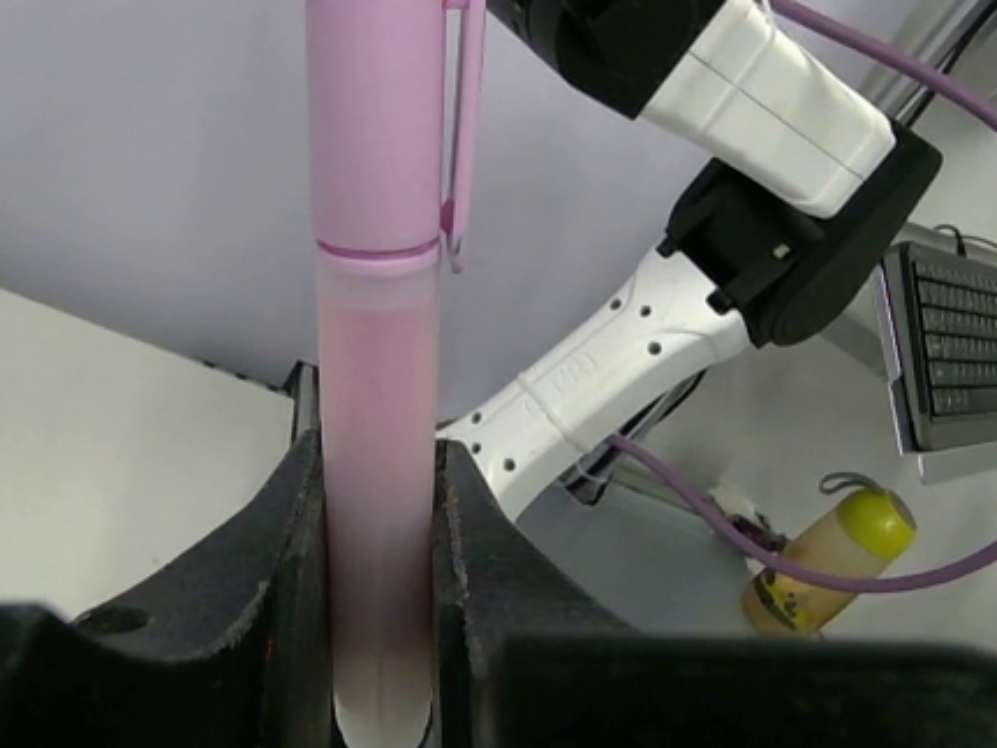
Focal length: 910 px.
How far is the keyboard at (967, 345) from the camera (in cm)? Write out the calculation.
Physical span ≈ 14.5 cm
Edges: (952, 252), (984, 440)
Span in pixels = √((984 - 952)² + (440 - 252)²) = 191 px
Distance = focal length × physical span / span in pixels = 910 × 14.5 / 191 = 69.1 cm
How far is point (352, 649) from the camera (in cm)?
12.1
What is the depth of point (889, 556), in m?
0.798
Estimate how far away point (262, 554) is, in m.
0.096
